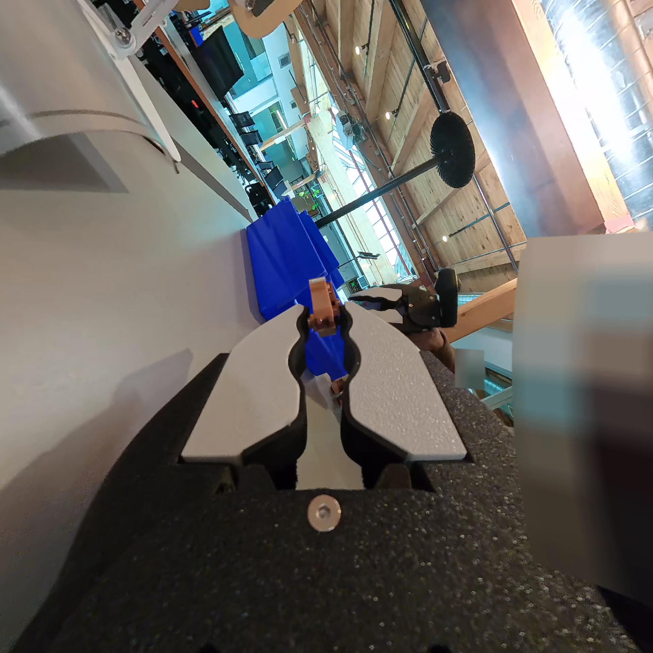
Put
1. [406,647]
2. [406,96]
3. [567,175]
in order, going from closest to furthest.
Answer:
1. [406,647]
2. [567,175]
3. [406,96]

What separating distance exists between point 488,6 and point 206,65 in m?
2.205

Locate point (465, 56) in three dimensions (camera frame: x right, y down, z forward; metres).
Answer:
(0.978, -1.905, 1.934)

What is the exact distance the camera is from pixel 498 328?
4.190m

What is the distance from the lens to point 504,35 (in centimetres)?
189.1

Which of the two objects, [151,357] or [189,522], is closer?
[189,522]

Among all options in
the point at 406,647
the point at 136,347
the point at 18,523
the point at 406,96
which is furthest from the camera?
the point at 406,96

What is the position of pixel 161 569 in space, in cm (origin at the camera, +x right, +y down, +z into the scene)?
(-2.6, 3.8, 4.3)

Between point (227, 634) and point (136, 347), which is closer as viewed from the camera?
point (227, 634)

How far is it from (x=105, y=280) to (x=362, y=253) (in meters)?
4.364

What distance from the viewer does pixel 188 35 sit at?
2.990 metres

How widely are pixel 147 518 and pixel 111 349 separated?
99 millimetres

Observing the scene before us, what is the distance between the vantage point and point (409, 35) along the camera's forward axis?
315.4cm

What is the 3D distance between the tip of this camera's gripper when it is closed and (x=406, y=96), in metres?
5.840

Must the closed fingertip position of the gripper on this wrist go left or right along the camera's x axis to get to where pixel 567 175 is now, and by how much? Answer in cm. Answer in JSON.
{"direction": "right", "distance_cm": 172.7}

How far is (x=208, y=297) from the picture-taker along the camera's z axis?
241 millimetres

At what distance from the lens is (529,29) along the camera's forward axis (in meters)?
1.841

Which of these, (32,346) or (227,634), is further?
(32,346)

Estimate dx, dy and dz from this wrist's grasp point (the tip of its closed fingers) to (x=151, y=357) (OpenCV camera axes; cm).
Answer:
(-9.2, 2.6, 0.1)

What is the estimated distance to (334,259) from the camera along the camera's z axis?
1.003m

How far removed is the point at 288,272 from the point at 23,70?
11.86 inches

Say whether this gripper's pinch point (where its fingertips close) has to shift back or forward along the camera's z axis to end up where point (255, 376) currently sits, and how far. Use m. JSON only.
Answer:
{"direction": "back", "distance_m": 0.059}

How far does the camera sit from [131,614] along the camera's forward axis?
39 mm

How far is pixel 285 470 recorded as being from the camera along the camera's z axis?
0.716 feet

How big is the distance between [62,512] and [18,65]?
0.433 feet

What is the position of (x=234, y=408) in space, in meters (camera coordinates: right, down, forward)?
(-0.025, 0.022, 0.074)

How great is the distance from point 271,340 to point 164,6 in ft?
1.379
